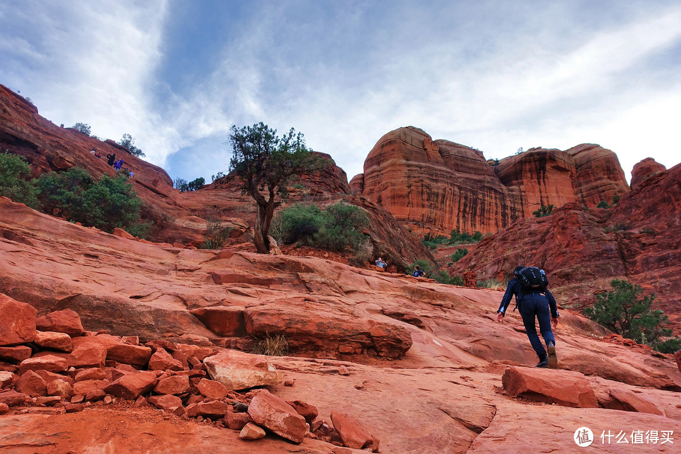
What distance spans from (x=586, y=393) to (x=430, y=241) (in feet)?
165

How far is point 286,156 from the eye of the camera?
49.7ft

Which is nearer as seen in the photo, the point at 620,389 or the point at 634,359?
the point at 620,389

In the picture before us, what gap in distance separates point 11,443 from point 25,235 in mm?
6549

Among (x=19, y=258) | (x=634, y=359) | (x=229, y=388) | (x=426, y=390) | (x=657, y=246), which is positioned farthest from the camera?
(x=657, y=246)

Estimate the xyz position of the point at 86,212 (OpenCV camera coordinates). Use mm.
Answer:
(-11367, -662, 15773)

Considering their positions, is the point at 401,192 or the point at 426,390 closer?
the point at 426,390

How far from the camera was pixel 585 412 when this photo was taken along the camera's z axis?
3.23 metres

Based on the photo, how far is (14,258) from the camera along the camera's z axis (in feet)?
16.7

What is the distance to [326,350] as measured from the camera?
568 cm

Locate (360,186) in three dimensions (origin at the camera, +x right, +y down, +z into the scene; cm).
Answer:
(427, -860, 7581)

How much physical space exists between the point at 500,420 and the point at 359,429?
4.64ft

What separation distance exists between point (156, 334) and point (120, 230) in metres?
6.31

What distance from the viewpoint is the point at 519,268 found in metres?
6.33

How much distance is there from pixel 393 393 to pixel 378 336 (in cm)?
250

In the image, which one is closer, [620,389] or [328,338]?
[620,389]

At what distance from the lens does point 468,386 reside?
4449mm

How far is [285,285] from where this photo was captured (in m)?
8.47

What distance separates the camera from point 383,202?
64.4 metres

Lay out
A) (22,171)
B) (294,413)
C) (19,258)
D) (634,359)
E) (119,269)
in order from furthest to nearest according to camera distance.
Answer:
(22,171) > (634,359) > (119,269) > (19,258) > (294,413)

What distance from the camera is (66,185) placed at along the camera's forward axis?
16906 mm

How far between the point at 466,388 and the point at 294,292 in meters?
4.58

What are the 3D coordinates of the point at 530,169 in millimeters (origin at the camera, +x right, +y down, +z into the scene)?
(37156, -11153, 69000)
